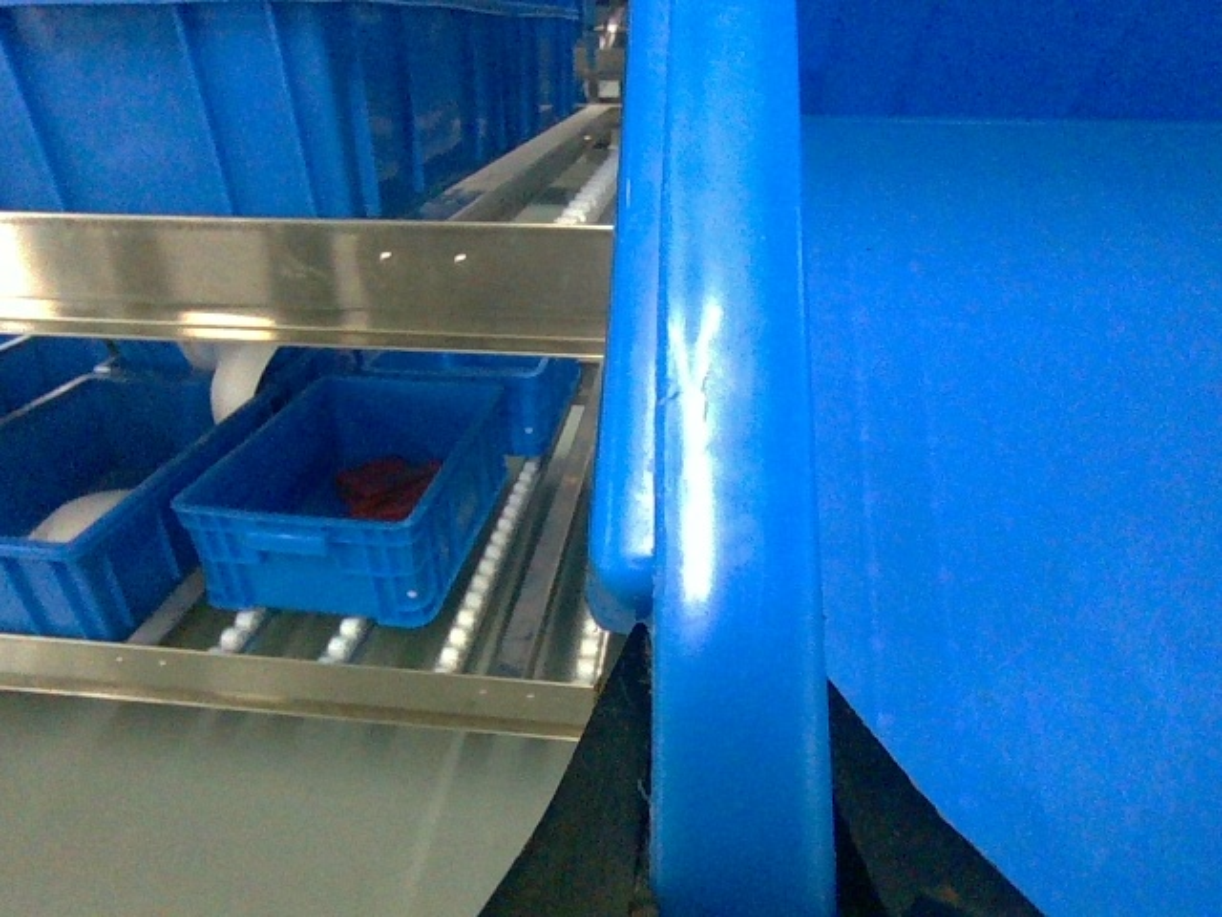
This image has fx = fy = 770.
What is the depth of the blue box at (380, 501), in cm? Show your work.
Real span ≈ 38.5 cm
Edge pixels: (186, 489), (491, 508)
Span in the image = √((491 − 186)² + (508 − 489)²) = 306 px
Distance from the camera = focal length × real span ÷ span in the image = 770 × 38.5 ÷ 306 = 96.9 cm
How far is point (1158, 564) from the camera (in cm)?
23.3
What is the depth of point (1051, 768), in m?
0.210
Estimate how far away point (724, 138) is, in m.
0.089
